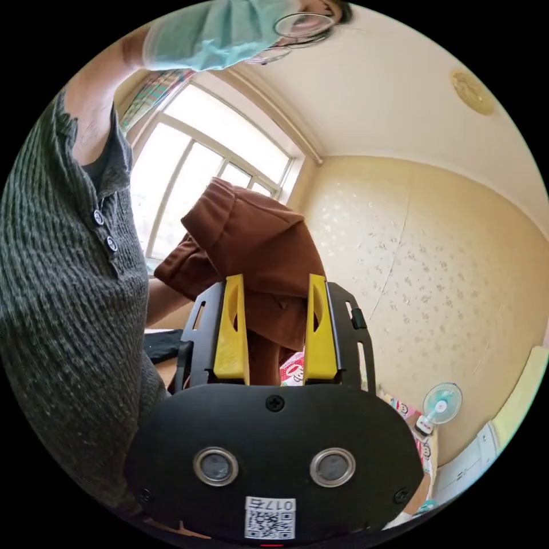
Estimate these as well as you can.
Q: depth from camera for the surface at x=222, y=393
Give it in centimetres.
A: About 4.6 cm
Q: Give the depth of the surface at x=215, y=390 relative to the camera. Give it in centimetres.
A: About 4.7 cm
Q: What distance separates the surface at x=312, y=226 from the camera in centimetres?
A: About 195.1 cm
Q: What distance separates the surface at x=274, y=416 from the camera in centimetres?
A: About 4.0 cm
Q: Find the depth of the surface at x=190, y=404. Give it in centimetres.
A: About 4.1 cm
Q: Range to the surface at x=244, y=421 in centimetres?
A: About 3.9 cm
